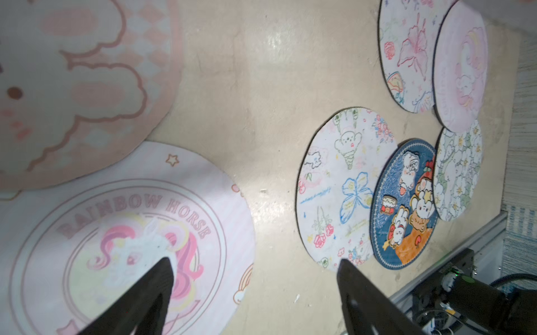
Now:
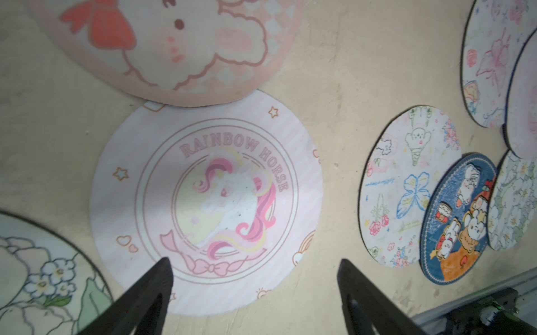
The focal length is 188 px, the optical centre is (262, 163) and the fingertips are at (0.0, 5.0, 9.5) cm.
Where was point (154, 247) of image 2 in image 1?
out of view
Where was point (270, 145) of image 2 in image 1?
[177, 195]
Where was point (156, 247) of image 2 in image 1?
out of view
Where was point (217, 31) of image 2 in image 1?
[72, 90]
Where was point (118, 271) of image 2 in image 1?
out of view
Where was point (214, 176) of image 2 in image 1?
[114, 247]
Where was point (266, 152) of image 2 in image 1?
[174, 203]
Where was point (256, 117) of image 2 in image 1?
[150, 170]
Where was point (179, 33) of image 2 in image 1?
[17, 103]
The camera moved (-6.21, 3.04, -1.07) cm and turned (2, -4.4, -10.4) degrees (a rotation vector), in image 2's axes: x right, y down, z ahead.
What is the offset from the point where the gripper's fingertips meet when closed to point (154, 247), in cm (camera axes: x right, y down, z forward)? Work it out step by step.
Match in image 1: out of view, so can't triangulate
Depth by eye ≈ 13.7 cm
Right of the camera ≈ -7.9 cm
Down from the camera ≈ 5.7 cm
From the fingertips = (right, down, depth) − fingertips = (-7.9, 5.7, 13.7) − (0.0, 5.0, 9.5) = (-7.9, 0.7, 4.2) cm
Between the fingers? no
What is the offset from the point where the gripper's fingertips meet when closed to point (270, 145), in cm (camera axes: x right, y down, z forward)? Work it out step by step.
Match in image 1: (177, 195)
Lens distortion: small
With the camera's turn undone = (177, 195) rotated by (-2, 4.4, 10.4) degrees = (189, 186)
Parallax in x = 189 − 270 = -81 px
Pixels from centre = 189 − 262 = -73 px
Depth = (focal length × move right − pixels from centre × move ahead) / parallax = (188 × (-6.21) − (-73) × (-1.07)) / (-81) = (-1167.48 − 78.11) / (-81) = -1245.59 / (-81) = 15.4 cm
Right of the camera = (x − centre x) × depth / focal length = (270 − 262) × 15.4 / 188 = 0.7 cm
Down from the camera = (y − centre y) × depth / focal length = (145 − 163) × 15.4 / 188 = -1.5 cm
From the fingertips = (right, down, depth) − fingertips = (0.7, -1.5, 15.4) − (0.0, 5.0, 9.5) = (0.7, -6.5, 5.9) cm
Between the fingers? no
